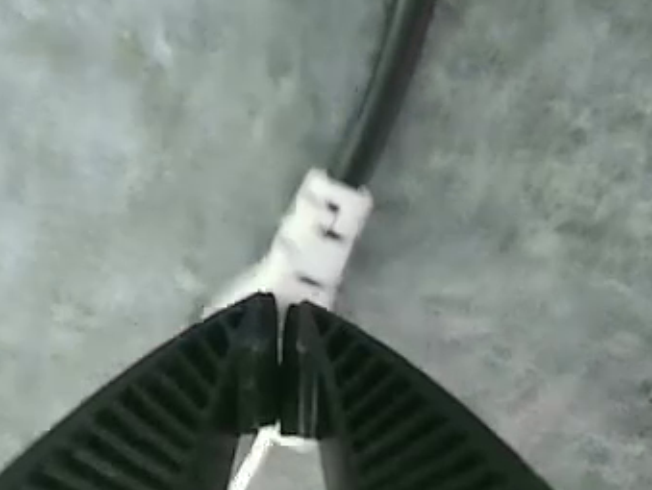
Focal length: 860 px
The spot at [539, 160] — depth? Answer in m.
Approximately 0.122 metres.

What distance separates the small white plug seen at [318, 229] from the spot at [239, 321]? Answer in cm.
Roughly 1.8 centimetres.

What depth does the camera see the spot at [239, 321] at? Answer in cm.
11.9 centimetres or so.

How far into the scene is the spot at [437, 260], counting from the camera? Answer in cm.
It's 13.0 centimetres away.

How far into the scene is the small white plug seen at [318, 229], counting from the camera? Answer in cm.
Somewhere near 12.7 centimetres.

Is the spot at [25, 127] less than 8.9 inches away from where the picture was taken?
yes

